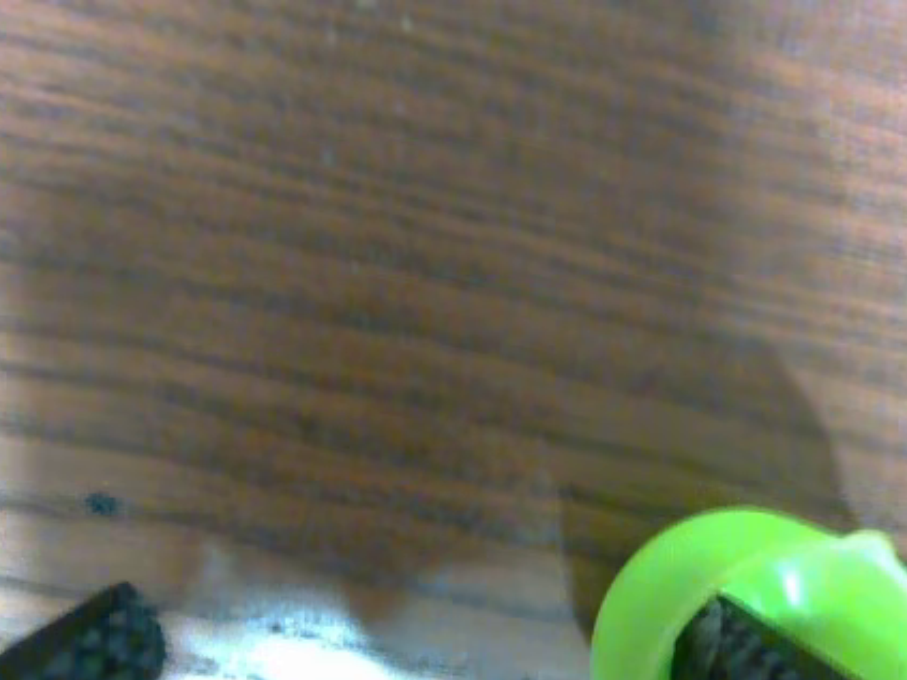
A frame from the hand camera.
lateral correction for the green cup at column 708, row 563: right
